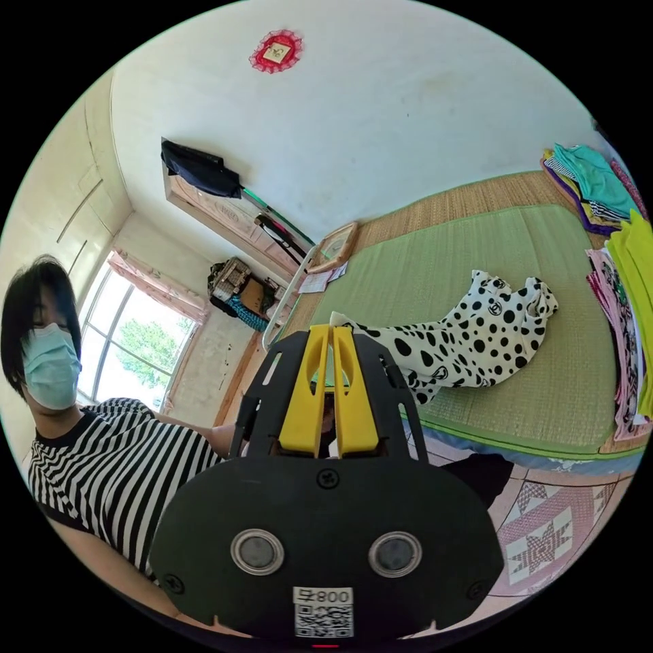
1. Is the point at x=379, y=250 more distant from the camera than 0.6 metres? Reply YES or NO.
YES
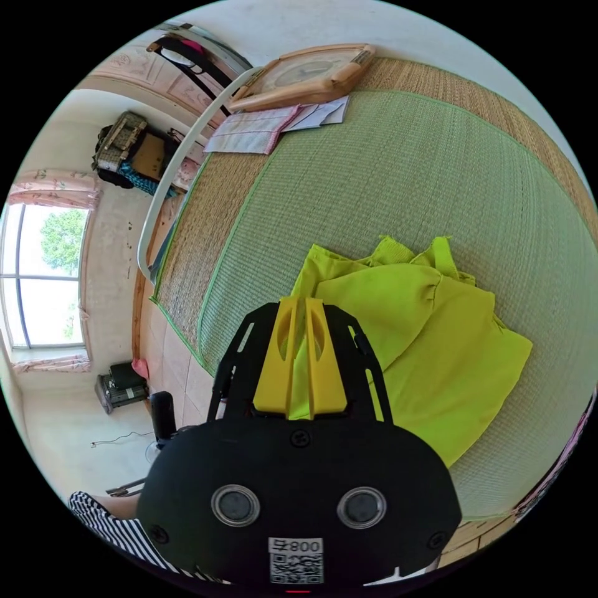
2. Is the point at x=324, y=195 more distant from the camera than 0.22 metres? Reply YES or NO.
YES
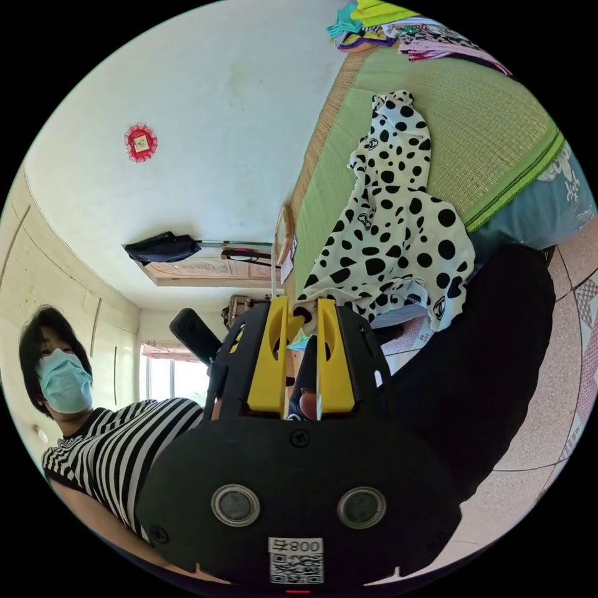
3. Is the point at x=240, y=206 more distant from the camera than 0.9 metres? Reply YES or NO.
YES
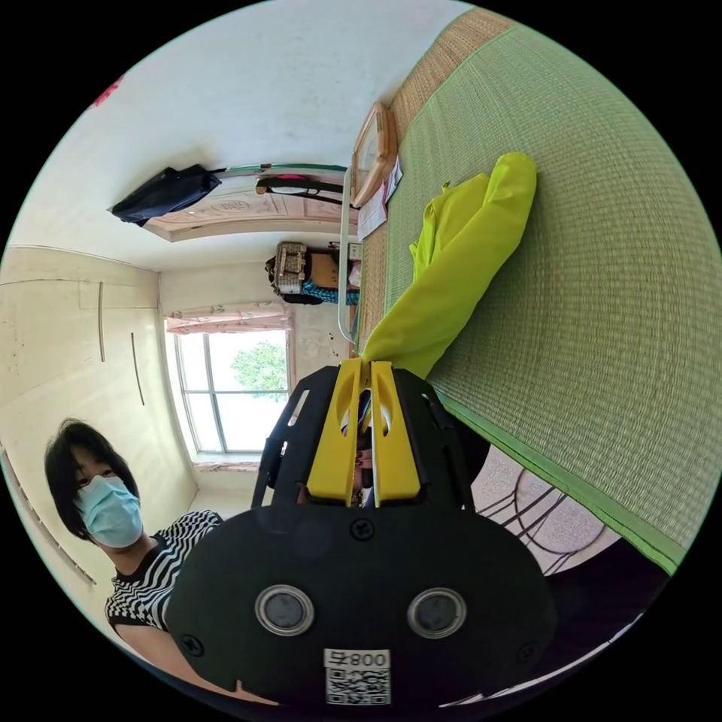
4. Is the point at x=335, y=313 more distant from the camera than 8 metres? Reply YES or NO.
NO
